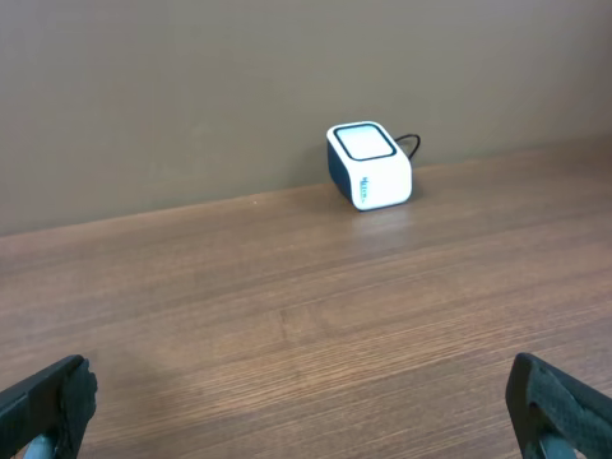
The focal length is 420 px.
the spot at <153, 97> z-depth: 21.7 inches.
camera range to the spot at <469, 278>: 16.4 inches.
the spot at <124, 27> vs the spot at <306, 375> closest: The spot at <306, 375>.
dist the spot at <153, 97> to the spot at <228, 423>: 17.2 inches.
the spot at <469, 278>–the spot at <61, 212> distance: 21.6 inches.
the spot at <228, 423> distance from viewpoint: 11.3 inches.
